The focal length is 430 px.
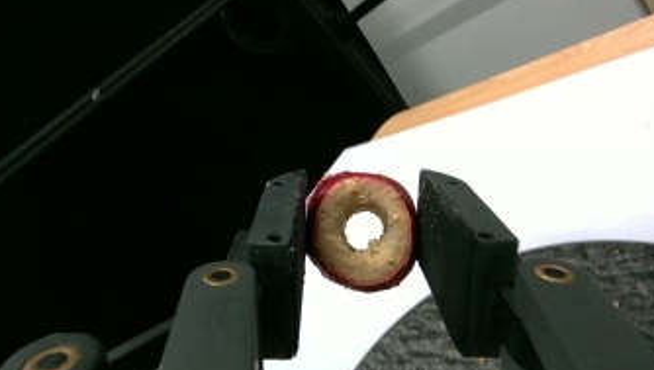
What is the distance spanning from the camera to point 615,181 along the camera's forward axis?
0.744ft

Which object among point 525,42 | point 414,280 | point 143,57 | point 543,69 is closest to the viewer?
point 414,280

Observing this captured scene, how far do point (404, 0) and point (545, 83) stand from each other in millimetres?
1404

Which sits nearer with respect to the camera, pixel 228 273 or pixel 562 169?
pixel 228 273

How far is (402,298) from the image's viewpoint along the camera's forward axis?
283mm

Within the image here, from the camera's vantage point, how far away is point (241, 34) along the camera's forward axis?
1.42 metres

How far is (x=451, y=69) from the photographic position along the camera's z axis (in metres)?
1.69

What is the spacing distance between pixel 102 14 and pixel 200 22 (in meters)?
0.28

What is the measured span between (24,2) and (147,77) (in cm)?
33.0

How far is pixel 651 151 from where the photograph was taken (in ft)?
0.74

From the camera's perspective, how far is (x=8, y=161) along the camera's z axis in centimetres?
99.3

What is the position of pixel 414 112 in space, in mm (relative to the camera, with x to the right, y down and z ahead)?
(118, -98, 576)

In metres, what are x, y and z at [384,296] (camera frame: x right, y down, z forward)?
(0.040, 0.078, 0.297)

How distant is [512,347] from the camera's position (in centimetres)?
6.6

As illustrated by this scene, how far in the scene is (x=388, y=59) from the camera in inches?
72.38

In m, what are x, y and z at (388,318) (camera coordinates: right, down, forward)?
(0.040, 0.086, 0.277)

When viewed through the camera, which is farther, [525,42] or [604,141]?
[525,42]

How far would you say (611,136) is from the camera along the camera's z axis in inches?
10.05

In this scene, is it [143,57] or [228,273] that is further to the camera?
[143,57]

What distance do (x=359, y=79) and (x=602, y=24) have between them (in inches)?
30.31

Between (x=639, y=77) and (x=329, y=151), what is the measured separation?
130.7 cm

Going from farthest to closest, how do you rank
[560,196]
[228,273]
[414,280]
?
[414,280] > [560,196] > [228,273]

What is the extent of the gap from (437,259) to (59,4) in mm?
1345
